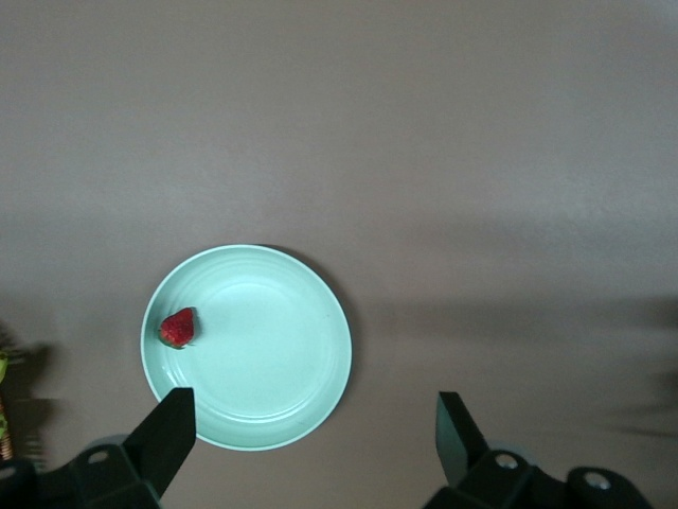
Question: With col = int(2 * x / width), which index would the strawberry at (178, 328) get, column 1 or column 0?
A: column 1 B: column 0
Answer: B

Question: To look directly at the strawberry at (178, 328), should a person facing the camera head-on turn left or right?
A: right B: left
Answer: A

